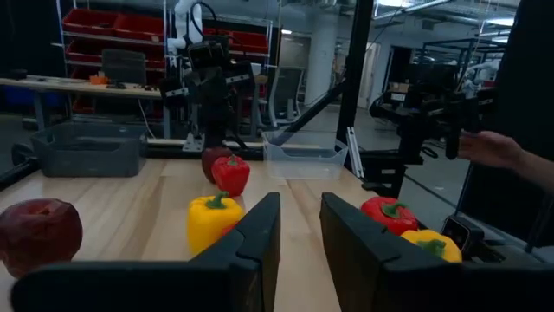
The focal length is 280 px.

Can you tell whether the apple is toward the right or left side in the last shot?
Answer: left
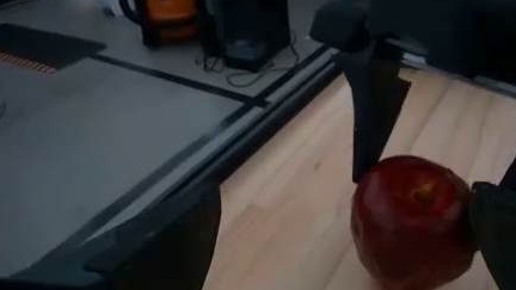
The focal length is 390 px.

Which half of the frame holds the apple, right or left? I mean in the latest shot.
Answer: right
